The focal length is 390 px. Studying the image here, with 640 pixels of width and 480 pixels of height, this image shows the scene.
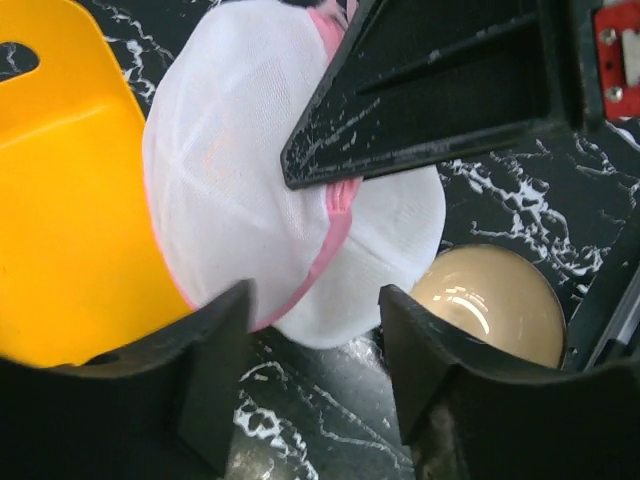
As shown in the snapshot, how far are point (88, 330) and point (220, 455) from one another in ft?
0.946

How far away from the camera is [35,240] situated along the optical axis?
13.92 inches

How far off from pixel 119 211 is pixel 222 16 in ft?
0.915

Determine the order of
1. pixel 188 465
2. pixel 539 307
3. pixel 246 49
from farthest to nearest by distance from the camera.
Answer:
pixel 539 307
pixel 246 49
pixel 188 465

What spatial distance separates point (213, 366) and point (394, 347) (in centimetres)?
5.5

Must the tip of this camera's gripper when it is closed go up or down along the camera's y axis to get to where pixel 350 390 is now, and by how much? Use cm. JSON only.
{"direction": "down", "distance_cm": 10.8}

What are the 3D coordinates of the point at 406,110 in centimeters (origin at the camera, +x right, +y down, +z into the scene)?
(2.3, -3.6, 10.6)

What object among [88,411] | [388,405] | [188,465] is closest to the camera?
[88,411]

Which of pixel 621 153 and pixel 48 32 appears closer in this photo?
pixel 48 32

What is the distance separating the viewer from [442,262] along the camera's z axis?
308 mm

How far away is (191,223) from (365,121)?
0.259 ft

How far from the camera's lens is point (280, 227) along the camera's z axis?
0.141 metres

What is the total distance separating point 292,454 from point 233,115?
28.8 cm

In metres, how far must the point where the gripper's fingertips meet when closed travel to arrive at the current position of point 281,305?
0.015

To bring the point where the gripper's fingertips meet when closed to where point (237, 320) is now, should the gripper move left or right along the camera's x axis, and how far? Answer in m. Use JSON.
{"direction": "left", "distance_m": 0.026}

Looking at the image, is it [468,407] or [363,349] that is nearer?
[468,407]

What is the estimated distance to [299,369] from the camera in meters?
0.340

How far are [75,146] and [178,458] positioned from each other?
15.40 inches

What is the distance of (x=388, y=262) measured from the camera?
0.176m

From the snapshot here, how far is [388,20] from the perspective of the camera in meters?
0.103

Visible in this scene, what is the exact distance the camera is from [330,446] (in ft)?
1.070

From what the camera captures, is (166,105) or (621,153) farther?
(621,153)

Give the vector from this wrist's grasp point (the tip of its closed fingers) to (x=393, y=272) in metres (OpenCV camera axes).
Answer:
(0.035, -0.006, 0.029)

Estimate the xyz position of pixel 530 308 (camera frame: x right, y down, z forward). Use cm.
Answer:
(16.7, 5.2, 30.9)

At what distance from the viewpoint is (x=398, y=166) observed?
10.9cm

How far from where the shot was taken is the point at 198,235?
0.152 metres

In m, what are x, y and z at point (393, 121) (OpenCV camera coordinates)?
(0.020, -0.034, 0.108)
